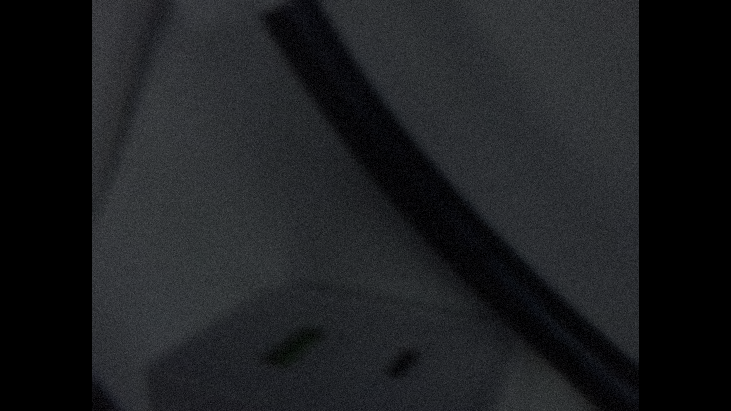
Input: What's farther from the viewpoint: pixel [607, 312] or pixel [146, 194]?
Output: pixel [146, 194]
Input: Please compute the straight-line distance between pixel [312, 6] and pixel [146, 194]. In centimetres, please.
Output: 6.1 cm
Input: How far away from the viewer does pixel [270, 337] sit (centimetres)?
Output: 8.9 cm
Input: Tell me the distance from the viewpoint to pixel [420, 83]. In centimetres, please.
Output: 9.0 cm
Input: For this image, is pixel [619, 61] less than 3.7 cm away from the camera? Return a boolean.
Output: false
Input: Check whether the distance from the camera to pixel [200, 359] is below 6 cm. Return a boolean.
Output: false
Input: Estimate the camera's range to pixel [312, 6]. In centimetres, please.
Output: 7.3 cm
